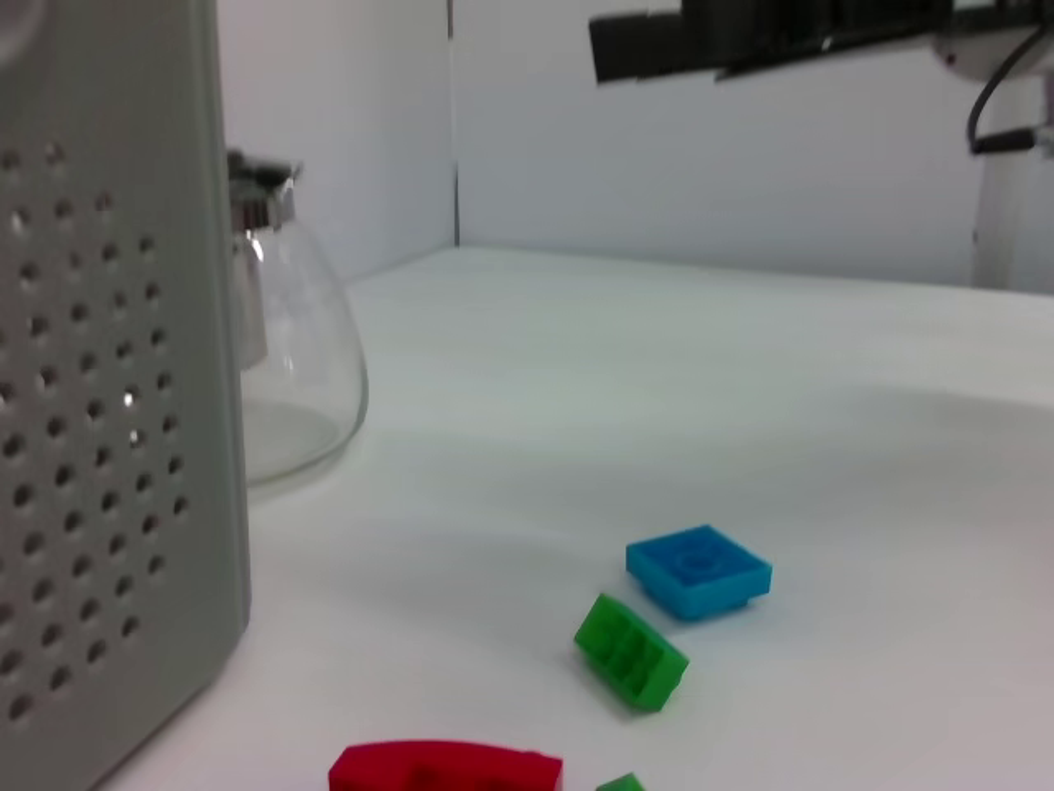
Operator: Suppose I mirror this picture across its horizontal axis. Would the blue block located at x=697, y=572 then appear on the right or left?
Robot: Right.
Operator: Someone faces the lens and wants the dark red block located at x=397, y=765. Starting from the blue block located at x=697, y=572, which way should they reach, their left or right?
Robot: Right.
